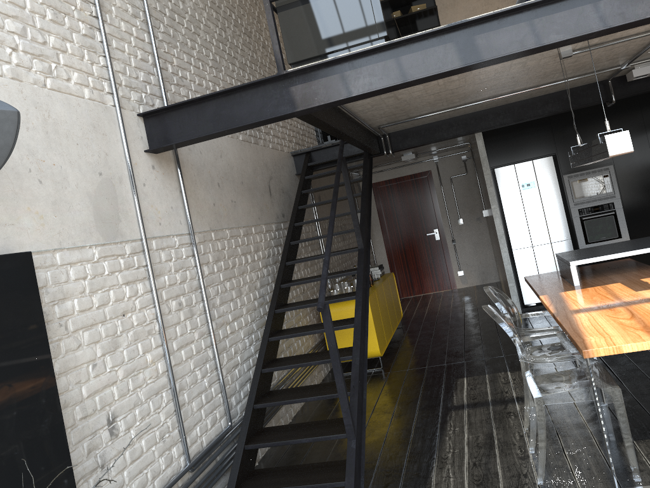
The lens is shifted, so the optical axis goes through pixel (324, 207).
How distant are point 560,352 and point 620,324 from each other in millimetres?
692

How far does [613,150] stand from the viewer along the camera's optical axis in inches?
117

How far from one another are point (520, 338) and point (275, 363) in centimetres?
169

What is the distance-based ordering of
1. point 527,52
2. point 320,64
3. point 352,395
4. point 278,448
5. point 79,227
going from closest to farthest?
point 79,227, point 527,52, point 320,64, point 352,395, point 278,448

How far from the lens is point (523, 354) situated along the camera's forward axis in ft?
9.87

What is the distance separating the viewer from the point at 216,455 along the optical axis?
11.4 feet

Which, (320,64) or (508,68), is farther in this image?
(508,68)

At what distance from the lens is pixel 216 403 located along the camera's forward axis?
12.0ft

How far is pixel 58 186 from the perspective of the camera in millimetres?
2657

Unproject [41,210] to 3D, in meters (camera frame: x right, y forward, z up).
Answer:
(-1.27, 2.52, -0.01)

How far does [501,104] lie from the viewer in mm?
6025

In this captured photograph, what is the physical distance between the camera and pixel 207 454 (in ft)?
11.1

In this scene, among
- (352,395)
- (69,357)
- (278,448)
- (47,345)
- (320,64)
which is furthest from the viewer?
(278,448)

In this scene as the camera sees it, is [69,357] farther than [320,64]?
No

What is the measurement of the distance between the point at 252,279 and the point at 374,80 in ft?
7.19

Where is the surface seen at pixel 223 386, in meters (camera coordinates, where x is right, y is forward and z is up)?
(-0.68, 3.74, -1.19)

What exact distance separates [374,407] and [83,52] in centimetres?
353

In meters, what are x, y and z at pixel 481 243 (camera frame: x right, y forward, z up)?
(2.82, 10.12, -0.64)

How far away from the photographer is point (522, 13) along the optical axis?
299 centimetres

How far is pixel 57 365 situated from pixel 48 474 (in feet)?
1.48

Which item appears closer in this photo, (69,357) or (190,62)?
(69,357)

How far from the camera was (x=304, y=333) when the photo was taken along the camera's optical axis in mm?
4099

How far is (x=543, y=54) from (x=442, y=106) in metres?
1.37
